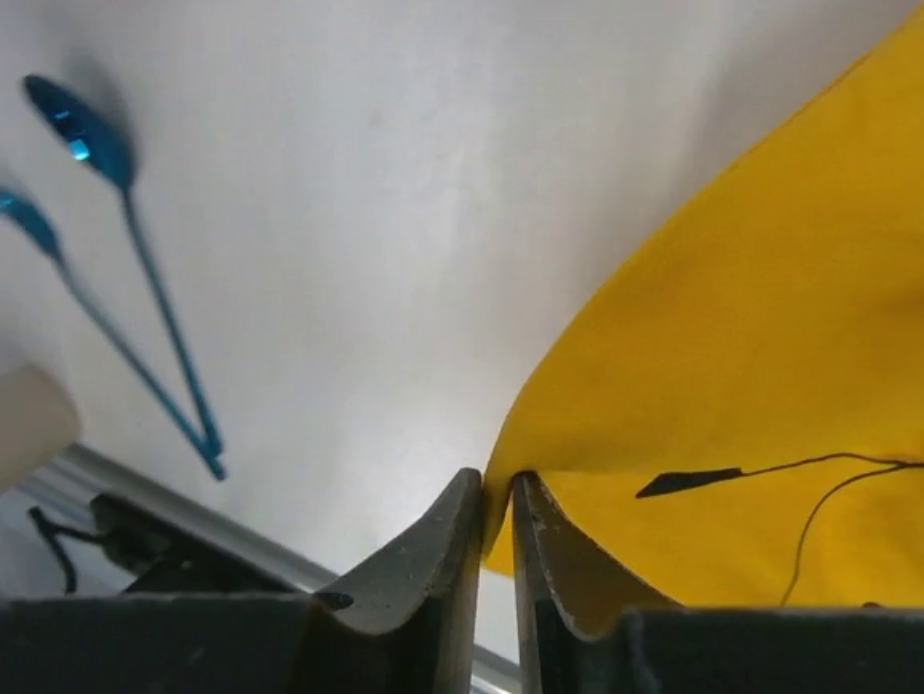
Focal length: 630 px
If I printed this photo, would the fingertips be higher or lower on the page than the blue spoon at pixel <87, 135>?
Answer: Lower
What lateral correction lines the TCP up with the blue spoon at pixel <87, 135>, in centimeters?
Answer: Left: 18.7 cm
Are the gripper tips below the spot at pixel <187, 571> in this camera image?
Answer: No
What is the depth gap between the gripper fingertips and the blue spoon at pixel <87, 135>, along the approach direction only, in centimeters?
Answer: About 18.8 cm
